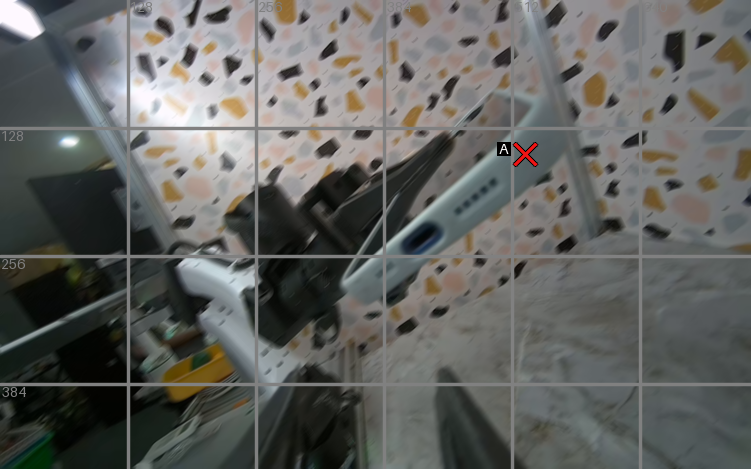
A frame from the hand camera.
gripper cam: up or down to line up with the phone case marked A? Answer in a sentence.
Camera frame says up.
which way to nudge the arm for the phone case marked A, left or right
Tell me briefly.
Looks like right.
